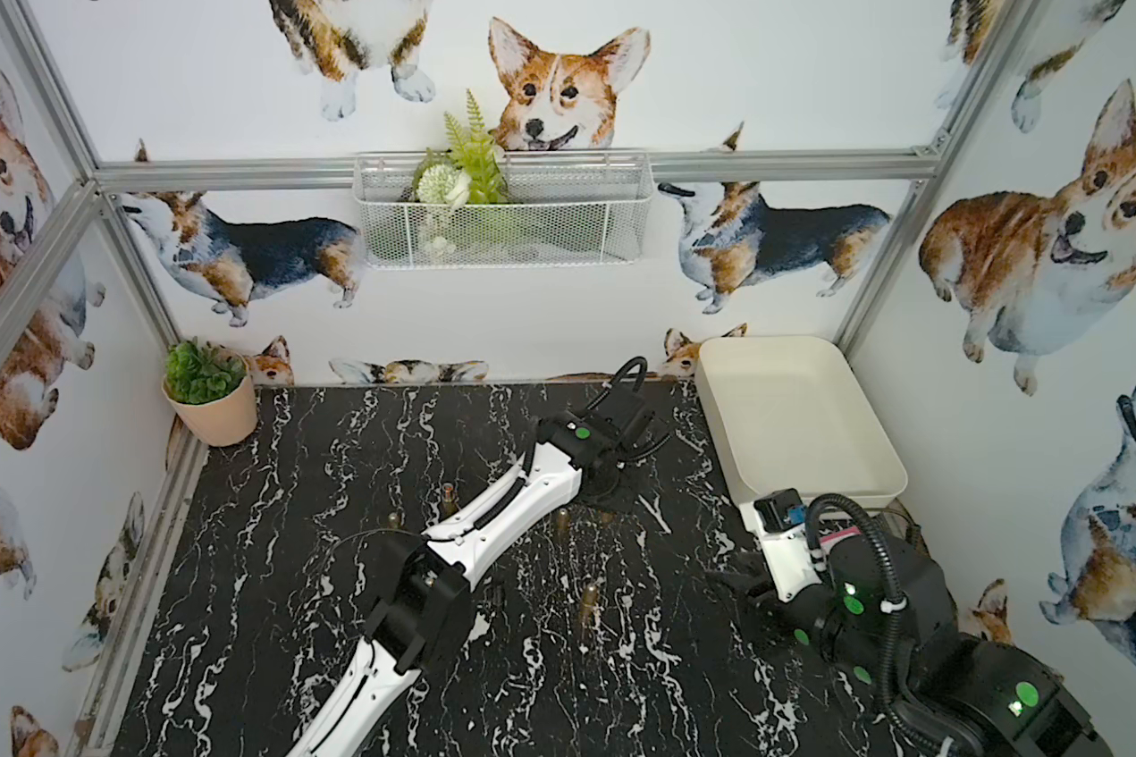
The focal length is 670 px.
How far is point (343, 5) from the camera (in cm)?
80.1
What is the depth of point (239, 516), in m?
1.066
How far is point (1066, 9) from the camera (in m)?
0.762
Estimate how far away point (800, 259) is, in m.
1.096
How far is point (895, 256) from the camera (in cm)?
105.0
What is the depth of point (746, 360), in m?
1.201
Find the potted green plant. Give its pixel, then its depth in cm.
(209, 383), 105.4 cm
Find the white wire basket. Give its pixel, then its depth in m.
(475, 208), 0.857 m
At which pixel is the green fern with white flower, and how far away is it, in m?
(473, 172), 0.832 m
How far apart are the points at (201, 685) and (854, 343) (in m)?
1.184
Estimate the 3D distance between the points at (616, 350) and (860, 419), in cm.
42.0
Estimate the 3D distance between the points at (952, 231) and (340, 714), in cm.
103.9
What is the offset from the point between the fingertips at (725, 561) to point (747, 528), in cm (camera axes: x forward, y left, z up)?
-8.3, 0.9, 4.5
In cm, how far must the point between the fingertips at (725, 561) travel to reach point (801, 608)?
12.1
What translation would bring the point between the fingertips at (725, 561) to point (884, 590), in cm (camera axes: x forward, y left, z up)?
-21.6, -3.6, 1.8
